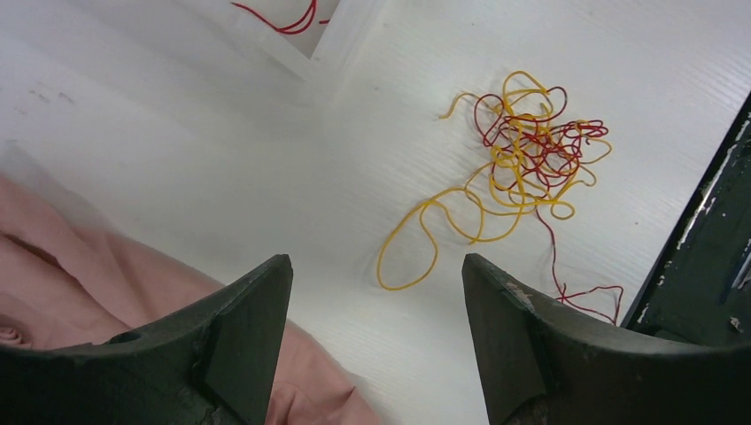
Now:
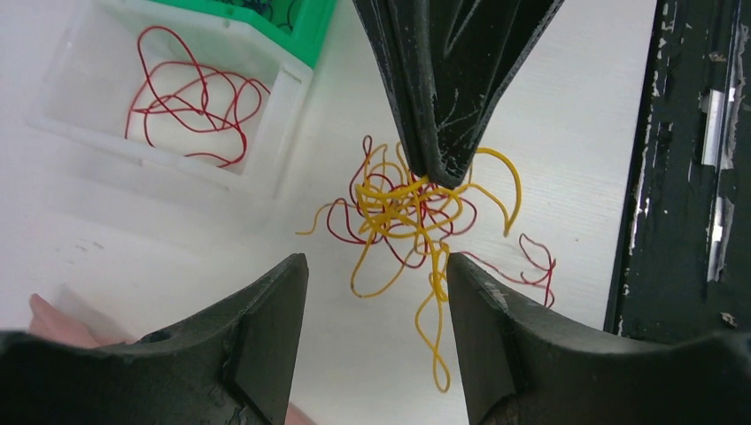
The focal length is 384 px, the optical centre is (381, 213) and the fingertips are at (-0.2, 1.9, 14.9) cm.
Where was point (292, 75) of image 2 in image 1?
out of view
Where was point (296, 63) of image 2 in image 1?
out of view
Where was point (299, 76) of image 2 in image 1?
out of view
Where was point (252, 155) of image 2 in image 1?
[329, 34]
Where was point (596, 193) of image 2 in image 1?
[672, 180]
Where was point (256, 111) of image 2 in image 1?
out of view
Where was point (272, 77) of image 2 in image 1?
out of view
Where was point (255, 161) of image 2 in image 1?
[329, 43]
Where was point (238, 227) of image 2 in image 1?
[271, 124]
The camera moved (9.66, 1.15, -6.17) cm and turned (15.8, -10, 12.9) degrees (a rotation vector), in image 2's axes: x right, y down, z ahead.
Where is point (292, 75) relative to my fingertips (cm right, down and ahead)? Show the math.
Match in image 1: out of view, so can't triangulate
Depth ~ 31.8 cm
Right of the camera = (x - centre x) * depth / focal length = (292 - 381) * 31.8 / 384 = -7.4 cm
Down from the camera = (y - centre y) * depth / focal length = (75 - 213) * 31.8 / 384 = -11.4 cm
From the fingertips = (right, down, depth) - fingertips = (-7.4, -11.4, 31.8) - (-0.2, 1.9, 14.9) = (-7.2, -13.3, 16.9) cm
Is that point where the fingertips would close? no
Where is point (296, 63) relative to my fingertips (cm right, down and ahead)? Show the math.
Match in image 1: out of view, so can't triangulate
Depth ~ 31.7 cm
Right of the camera = (x - centre x) * depth / focal length = (296 - 381) * 31.7 / 384 = -7.0 cm
Down from the camera = (y - centre y) * depth / focal length = (63 - 213) * 31.7 / 384 = -12.4 cm
From the fingertips = (right, down, depth) - fingertips = (-7.0, -12.4, 31.7) - (-0.2, 1.9, 14.9) = (-6.8, -14.3, 16.8) cm
Is that point where the fingertips would close? no
